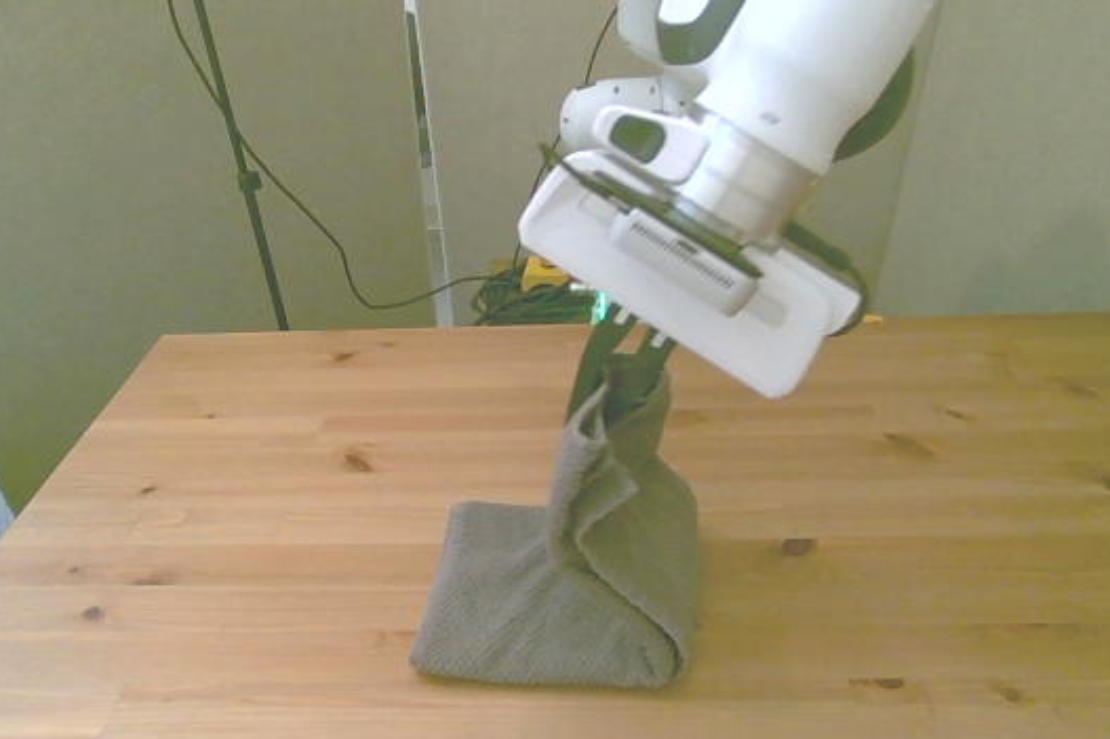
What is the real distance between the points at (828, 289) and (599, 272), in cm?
13.6
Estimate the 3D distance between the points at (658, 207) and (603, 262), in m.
0.047
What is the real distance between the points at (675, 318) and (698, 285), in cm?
2.5
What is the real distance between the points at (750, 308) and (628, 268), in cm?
7.7
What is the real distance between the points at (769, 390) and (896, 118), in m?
0.206
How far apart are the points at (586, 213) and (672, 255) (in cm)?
5.9
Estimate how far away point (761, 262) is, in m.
0.480
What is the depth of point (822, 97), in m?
0.428
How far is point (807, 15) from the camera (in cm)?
41.5
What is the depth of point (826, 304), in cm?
47.7
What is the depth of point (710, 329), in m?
0.500
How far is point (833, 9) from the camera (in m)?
0.410
